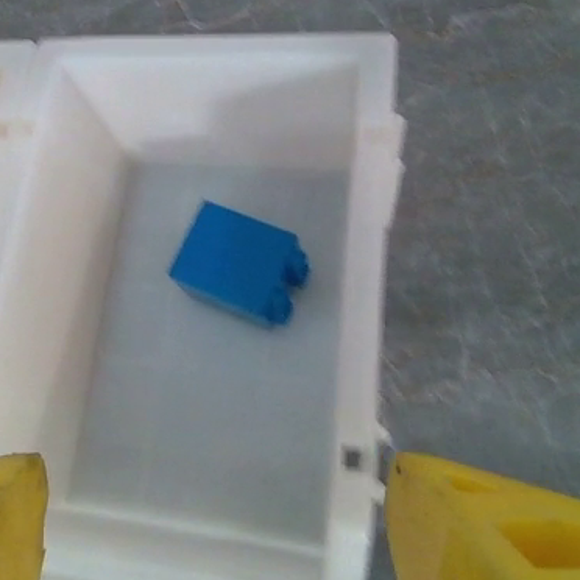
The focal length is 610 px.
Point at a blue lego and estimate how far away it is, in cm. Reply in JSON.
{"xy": [237, 262], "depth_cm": 21.7}
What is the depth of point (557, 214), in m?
0.233
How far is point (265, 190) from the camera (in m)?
0.258
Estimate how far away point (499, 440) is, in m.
0.213
